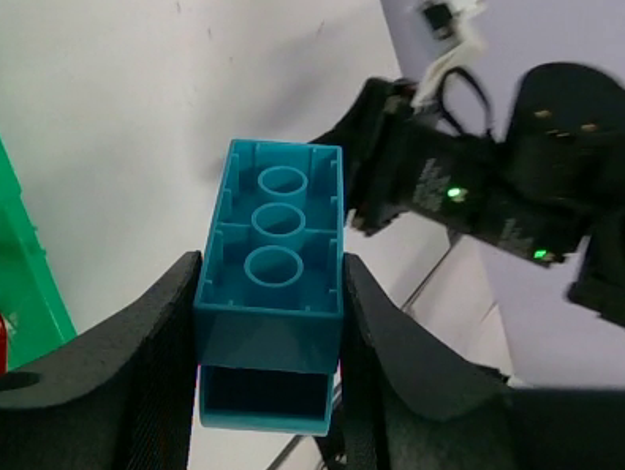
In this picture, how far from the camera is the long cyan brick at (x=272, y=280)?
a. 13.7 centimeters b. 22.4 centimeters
a
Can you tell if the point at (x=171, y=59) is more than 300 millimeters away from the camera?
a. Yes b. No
a
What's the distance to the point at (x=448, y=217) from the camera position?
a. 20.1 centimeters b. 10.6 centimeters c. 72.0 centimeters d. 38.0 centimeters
d
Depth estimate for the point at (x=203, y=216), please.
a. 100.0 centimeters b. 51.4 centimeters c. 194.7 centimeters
b
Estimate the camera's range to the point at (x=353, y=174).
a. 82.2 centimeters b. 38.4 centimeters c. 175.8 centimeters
b
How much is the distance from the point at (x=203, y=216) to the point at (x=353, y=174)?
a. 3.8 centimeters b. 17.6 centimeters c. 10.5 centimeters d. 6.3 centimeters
b
